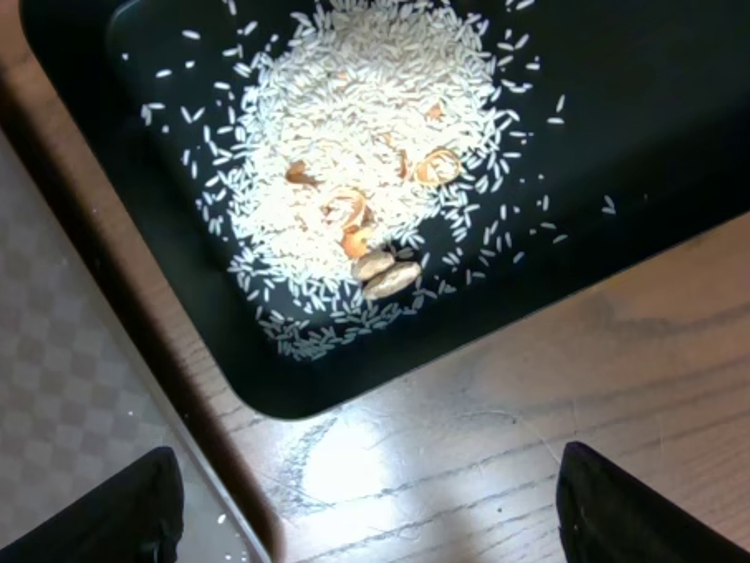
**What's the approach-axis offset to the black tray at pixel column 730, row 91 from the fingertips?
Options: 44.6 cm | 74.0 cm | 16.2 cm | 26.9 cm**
16.2 cm

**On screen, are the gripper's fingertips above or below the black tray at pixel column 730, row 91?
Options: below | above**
below

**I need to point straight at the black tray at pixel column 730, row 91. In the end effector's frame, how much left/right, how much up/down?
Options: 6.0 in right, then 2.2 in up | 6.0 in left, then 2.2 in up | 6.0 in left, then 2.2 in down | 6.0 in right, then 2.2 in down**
6.0 in right, then 2.2 in up

